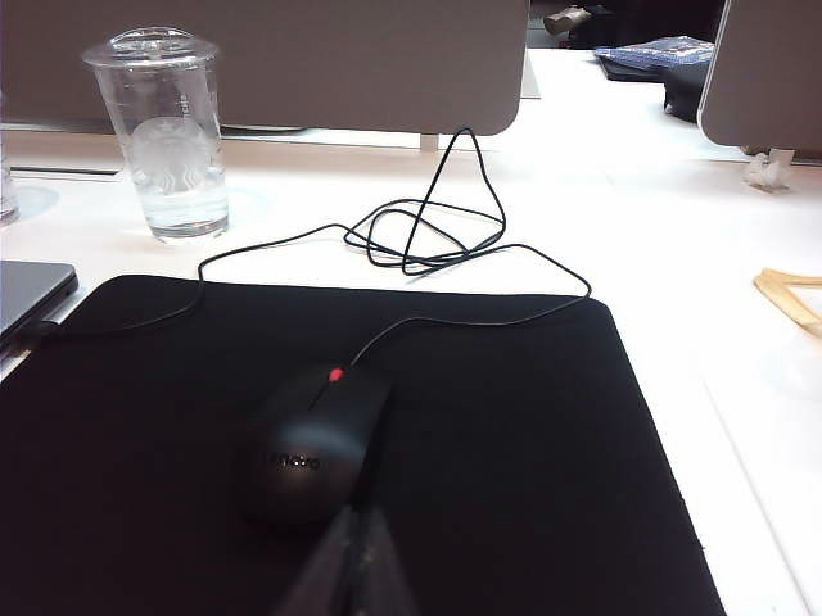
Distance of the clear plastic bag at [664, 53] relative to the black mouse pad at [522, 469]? 100.5 cm
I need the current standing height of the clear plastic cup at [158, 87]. 14.9 cm
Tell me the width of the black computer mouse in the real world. 5.8 cm
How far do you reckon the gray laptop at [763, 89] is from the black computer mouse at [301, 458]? 62.4 cm
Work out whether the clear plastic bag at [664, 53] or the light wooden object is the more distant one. the clear plastic bag
